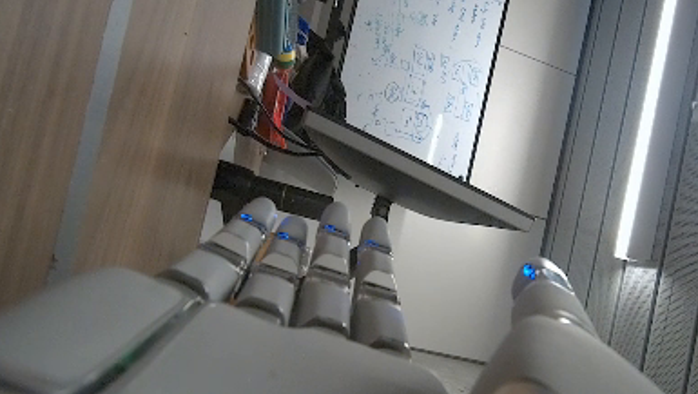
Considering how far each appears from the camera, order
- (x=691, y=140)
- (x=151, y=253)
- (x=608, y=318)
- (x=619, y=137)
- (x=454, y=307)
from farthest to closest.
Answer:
(x=454, y=307)
(x=619, y=137)
(x=608, y=318)
(x=691, y=140)
(x=151, y=253)

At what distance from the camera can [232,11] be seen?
423 mm

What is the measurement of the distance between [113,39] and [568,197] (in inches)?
94.88

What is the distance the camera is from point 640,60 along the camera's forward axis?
75.05 inches

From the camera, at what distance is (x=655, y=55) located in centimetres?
164.8

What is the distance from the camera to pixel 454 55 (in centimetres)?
209.0

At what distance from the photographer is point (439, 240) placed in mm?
2309

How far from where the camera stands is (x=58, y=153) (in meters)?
0.205

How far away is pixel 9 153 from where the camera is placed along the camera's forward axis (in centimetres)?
17.6

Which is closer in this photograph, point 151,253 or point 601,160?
point 151,253

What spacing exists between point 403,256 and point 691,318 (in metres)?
1.370

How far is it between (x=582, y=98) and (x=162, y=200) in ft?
8.398

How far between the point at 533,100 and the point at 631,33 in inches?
22.68

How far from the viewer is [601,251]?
6.031 ft

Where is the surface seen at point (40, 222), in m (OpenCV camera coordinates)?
(-0.136, 0.012, 0.202)

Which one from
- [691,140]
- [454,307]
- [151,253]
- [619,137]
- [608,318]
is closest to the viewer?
[151,253]

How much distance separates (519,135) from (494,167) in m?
0.249

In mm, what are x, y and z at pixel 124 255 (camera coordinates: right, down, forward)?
(-149, 38, 293)

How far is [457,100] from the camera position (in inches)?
82.12

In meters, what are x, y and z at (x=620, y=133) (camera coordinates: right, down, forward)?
(1.391, -0.301, 1.907)

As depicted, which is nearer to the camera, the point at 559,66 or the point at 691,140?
the point at 691,140

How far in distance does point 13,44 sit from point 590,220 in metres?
2.280

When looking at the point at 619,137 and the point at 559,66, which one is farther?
the point at 559,66
